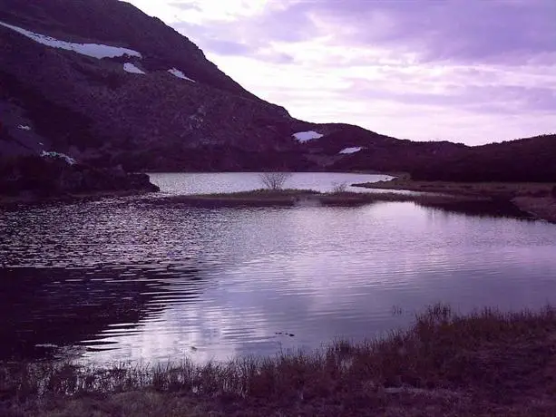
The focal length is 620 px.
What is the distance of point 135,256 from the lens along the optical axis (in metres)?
26.6

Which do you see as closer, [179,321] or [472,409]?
[472,409]

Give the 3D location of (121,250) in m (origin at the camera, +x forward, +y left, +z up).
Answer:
(28.23, 7.16, -1.93)

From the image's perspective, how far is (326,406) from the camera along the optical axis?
8.38 meters

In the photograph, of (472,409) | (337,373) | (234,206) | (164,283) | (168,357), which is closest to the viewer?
(472,409)

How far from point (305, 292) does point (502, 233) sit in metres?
21.2

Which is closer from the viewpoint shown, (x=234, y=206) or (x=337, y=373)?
(x=337, y=373)

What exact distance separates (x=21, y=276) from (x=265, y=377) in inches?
584

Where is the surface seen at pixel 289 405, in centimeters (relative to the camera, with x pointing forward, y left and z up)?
(854, -16, -272)

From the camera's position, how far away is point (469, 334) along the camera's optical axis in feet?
39.0

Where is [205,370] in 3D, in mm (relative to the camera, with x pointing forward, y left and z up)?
(10383, 1218, -2718)

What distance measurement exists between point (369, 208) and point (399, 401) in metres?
49.8

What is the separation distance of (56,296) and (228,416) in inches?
459

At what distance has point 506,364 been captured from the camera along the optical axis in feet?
33.1

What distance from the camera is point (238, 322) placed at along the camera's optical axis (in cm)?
1532

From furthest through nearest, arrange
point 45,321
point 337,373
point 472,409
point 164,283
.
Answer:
1. point 164,283
2. point 45,321
3. point 337,373
4. point 472,409

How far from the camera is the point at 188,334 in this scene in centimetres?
1398

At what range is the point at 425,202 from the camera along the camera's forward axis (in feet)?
211

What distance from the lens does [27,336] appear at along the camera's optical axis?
13.8 m

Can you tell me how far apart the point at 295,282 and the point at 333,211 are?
32.6 meters

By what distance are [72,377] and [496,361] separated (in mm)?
6999

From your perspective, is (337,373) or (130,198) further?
(130,198)

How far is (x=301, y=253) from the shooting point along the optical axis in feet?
92.6
